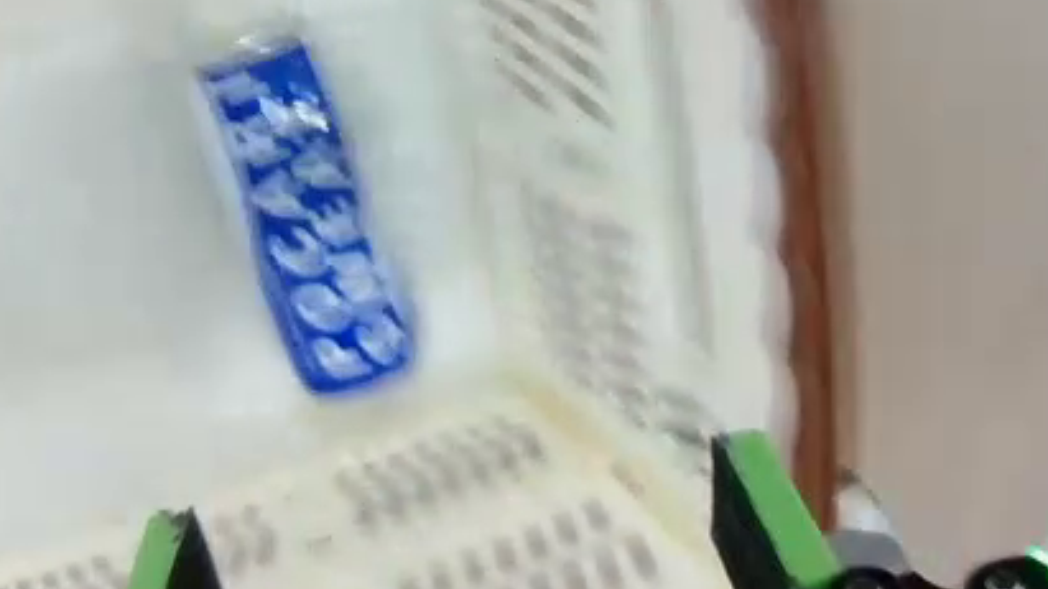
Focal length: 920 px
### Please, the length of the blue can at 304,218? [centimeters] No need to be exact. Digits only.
12

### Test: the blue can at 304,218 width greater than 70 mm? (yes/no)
No

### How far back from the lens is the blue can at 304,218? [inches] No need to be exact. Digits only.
11

